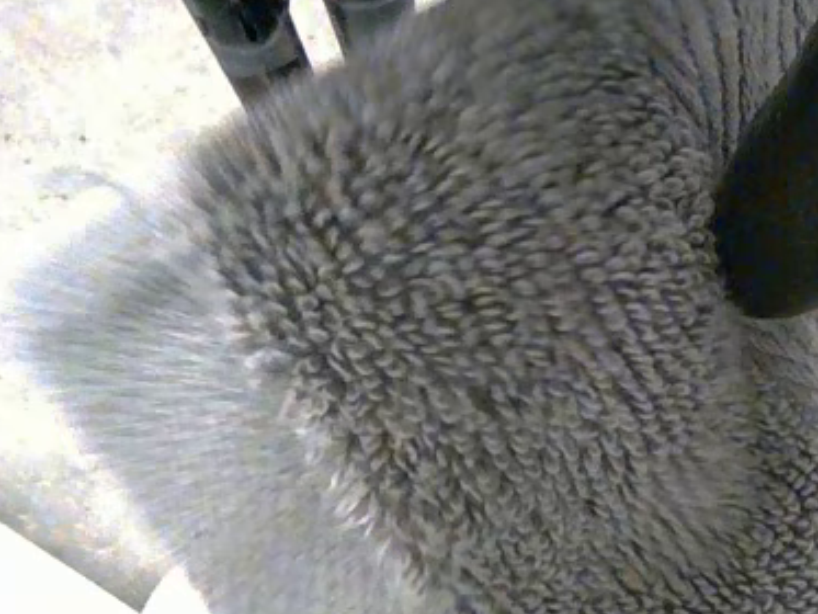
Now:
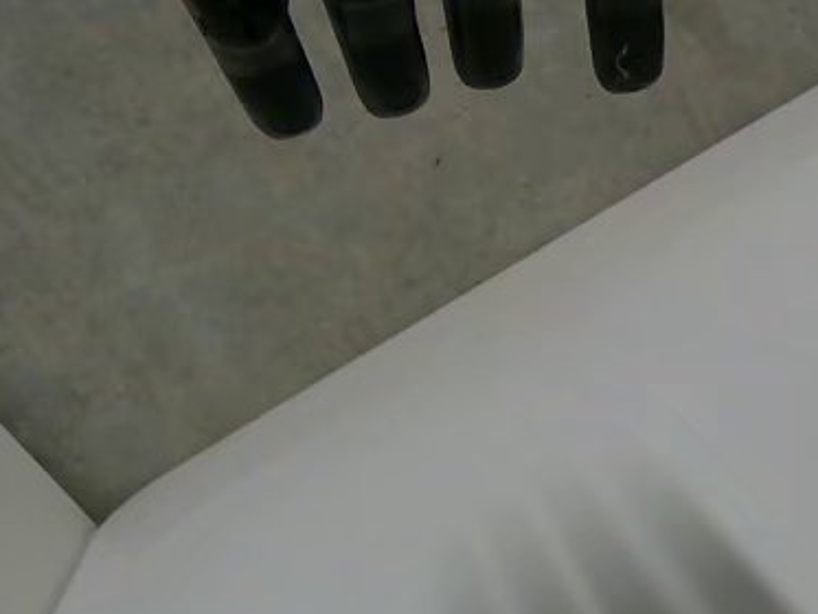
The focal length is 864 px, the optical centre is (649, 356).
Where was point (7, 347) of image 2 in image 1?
out of view
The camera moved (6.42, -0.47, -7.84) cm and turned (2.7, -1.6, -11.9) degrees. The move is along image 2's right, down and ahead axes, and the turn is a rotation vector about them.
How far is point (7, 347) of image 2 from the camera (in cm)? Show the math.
Same point in image 1: out of view, so can't triangulate
Depth by eye ~ 59.9 cm
